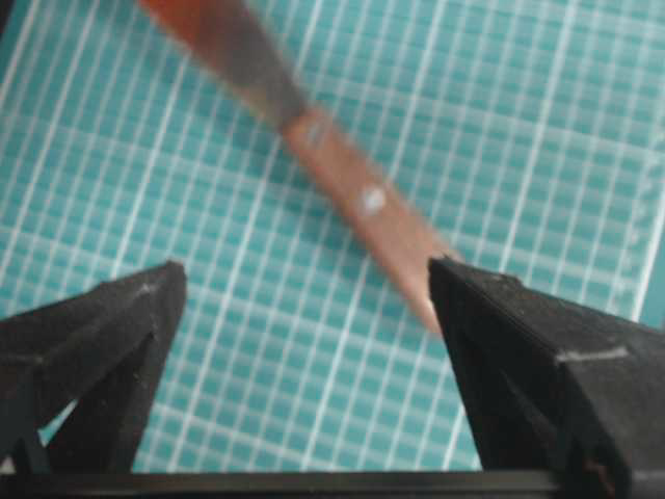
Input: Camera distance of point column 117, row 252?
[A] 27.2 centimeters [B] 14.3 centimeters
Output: [A]
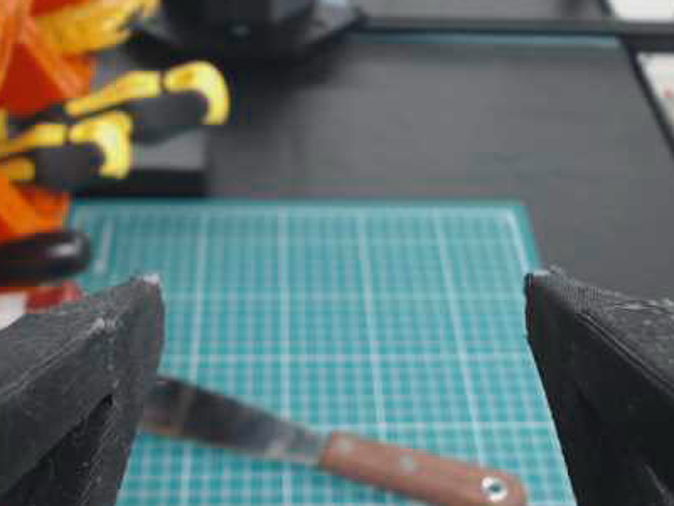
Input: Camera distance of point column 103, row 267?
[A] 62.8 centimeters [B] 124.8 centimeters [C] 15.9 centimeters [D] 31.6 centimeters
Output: [A]
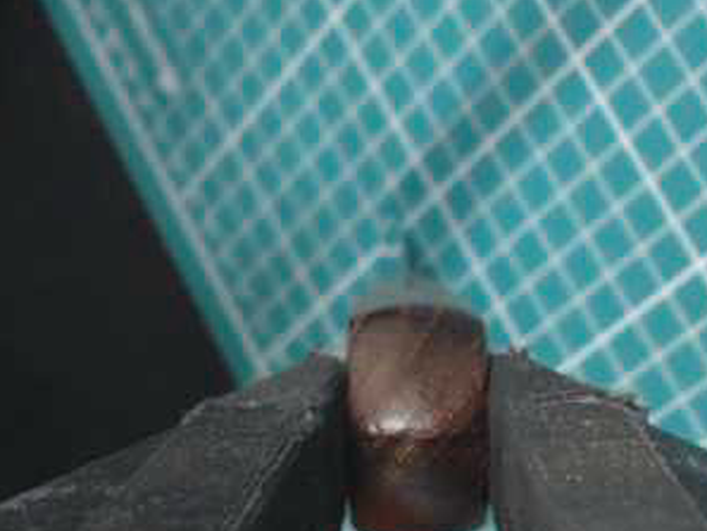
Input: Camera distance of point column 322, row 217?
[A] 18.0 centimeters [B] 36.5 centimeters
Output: [B]
